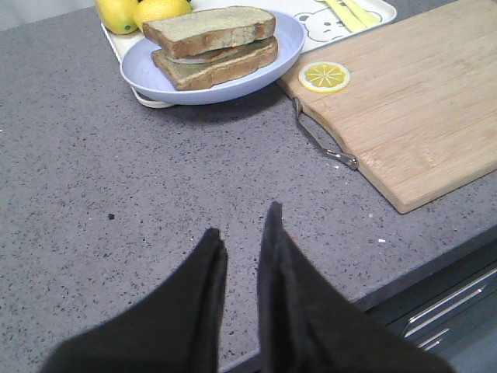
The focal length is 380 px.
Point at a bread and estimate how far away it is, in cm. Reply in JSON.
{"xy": [192, 34], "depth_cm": 39.8}
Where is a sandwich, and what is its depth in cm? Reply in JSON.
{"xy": [211, 47], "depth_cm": 40.6}
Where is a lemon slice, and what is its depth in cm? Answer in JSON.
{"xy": [323, 77], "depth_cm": 43.8}
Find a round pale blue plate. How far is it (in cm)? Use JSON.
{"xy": [138, 70], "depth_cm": 47.5}
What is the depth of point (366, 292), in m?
0.287
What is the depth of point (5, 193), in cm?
38.8
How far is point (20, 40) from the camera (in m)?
0.607
